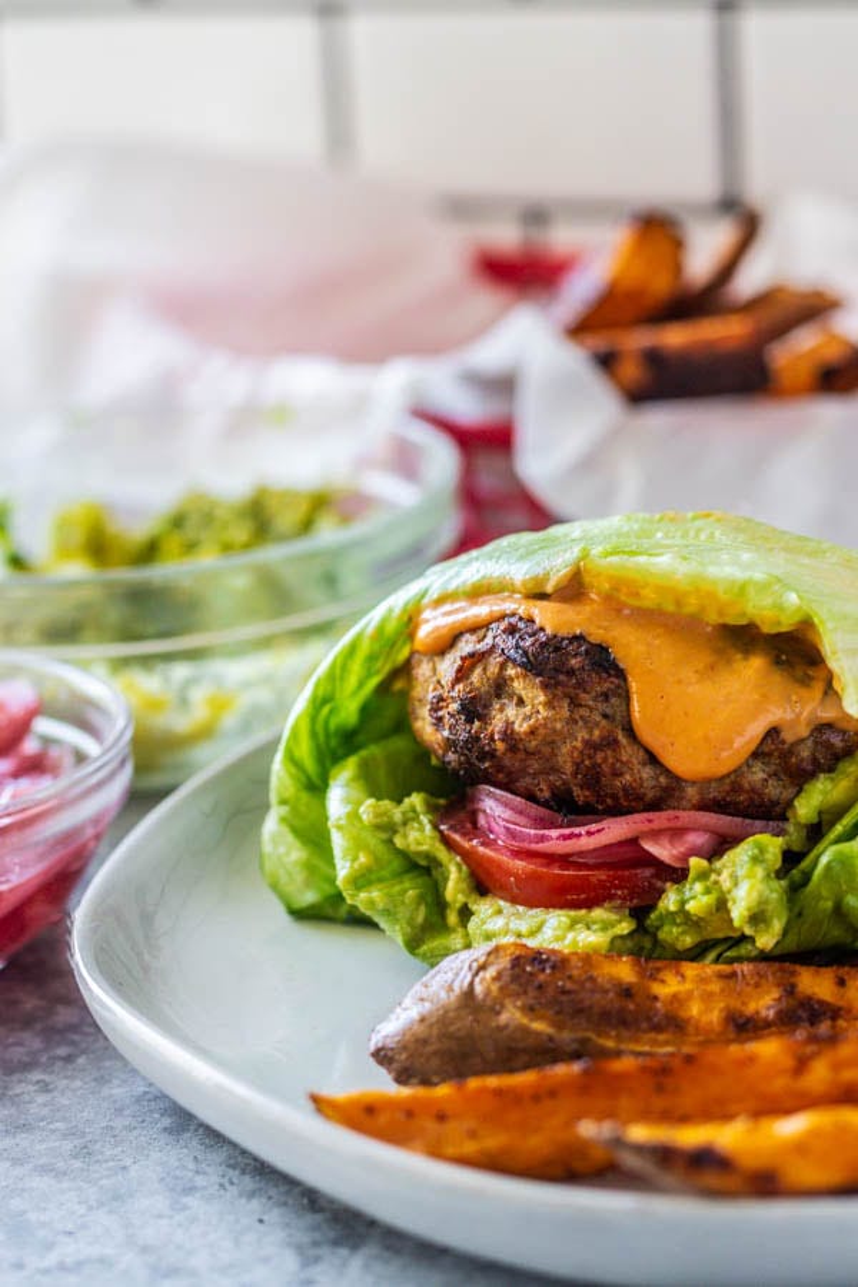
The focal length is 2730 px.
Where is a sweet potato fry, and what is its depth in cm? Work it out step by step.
Location: (704, 346)
Endpoints: (609, 372), (835, 303)
Span in the image = √((835 − 609)² + (372 − 303)²) = 236 px
Real span ≈ 6.7 cm
Distance from the camera = focal length × real span ÷ span in the image = 2730 × 6.7 ÷ 236 = 77.5 cm
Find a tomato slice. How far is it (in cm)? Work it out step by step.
Location: (552, 871)
Endpoints: (446, 842), (661, 894)
Span in the image = √((661 − 446)² + (894 − 842)²) = 221 px
Real span ≈ 4.3 cm
Distance from the camera = focal length × real span ÷ span in the image = 2730 × 4.3 ÷ 221 = 53.1 cm
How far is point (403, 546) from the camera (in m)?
0.699
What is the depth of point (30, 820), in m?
0.542
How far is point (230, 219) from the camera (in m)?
1.055
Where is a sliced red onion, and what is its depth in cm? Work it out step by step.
Location: (597, 830)
Endpoints: (476, 818), (782, 830)
Span in the image = √((782 − 476)² + (830 − 818)²) = 306 px
Real span ≈ 5.9 cm
Distance from the camera = focal length × real span ÷ span in the image = 2730 × 5.9 ÷ 306 = 52.6 cm
